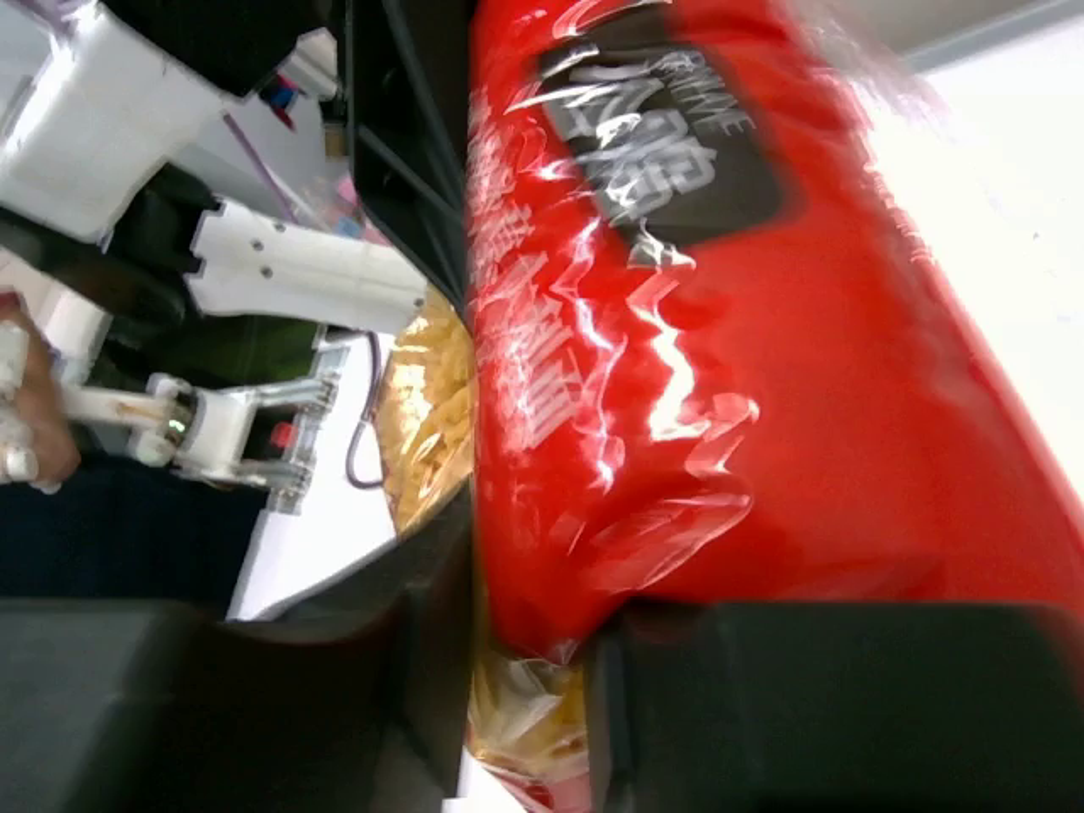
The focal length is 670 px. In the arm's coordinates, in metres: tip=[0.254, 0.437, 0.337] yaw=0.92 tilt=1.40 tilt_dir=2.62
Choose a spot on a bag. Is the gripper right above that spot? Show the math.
Bag: pixel (712, 373)
Spot straight below the gripper: (897, 643)
Gap right in the image: about 0.065 m, ignoring height (the point only appears left of the landing spot because of the viewpoint)
Gap up in the image: about -0.014 m, ignoring height (the point only appears above the landing spot because of the viewpoint)
Image right, in the arm's axes = (cos(yaw), sin(yaw)) = (cos(0.92), sin(0.92)) = (0.606, 0.796)
Image up, in the arm's axes = (-sin(yaw), cos(yaw)) = (-0.796, 0.606)
Move = gap right * image right + gap up * image up = 0.065 * (0.606, 0.796) + (-0.014) * (-0.796, 0.606) = (0.051, 0.043) m
New position = tip + move = (0.254, 0.437) + (0.051, 0.043) = (0.305, 0.480) m
Distance to move = sqrt(0.051^2 + 0.043^2) = 0.067 m
Lined up (within 0.02 m)? 0.067 >= 0.02, so no
